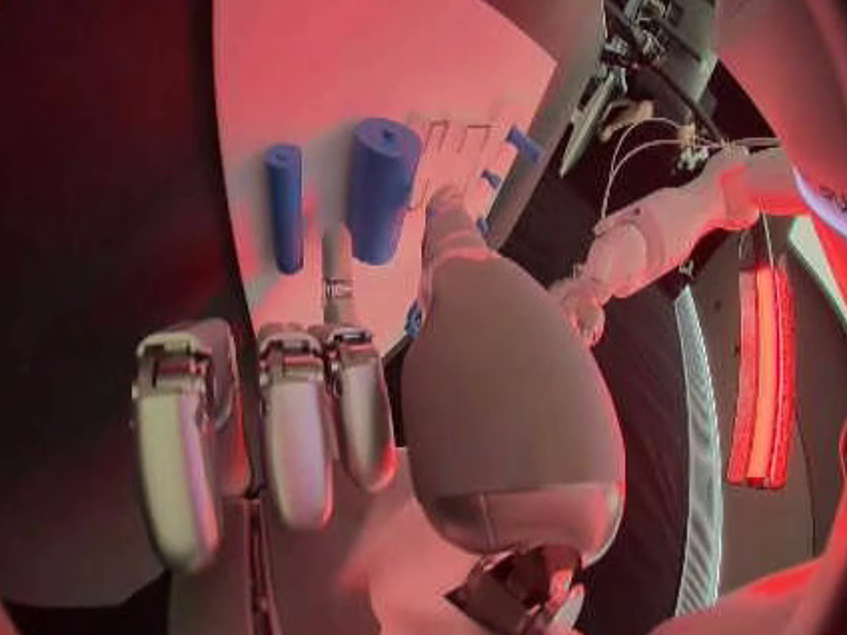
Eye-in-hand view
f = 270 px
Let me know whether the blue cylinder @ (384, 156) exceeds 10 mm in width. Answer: Yes
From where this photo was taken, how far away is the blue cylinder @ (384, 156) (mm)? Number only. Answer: 110
